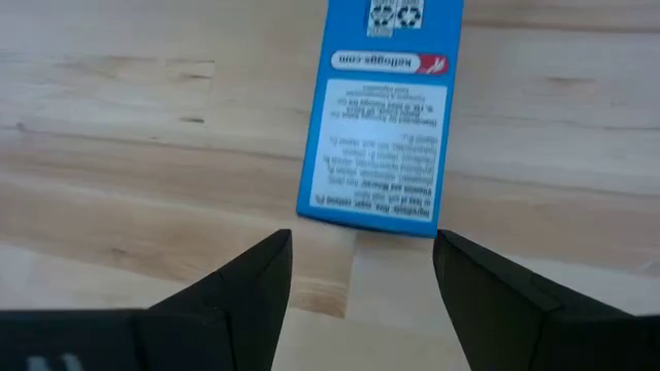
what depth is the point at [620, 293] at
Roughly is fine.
approximately 6 in
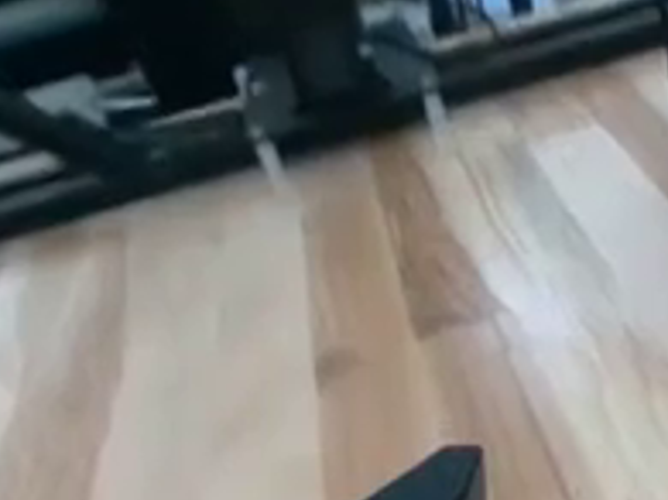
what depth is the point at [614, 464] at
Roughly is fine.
approximately 13 in
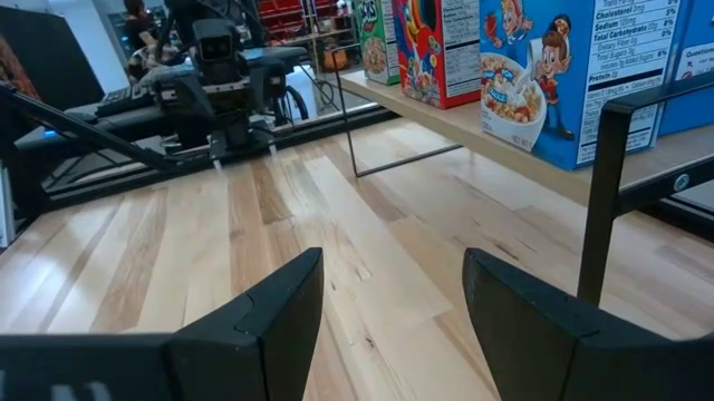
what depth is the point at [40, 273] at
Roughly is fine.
approximately 17 in
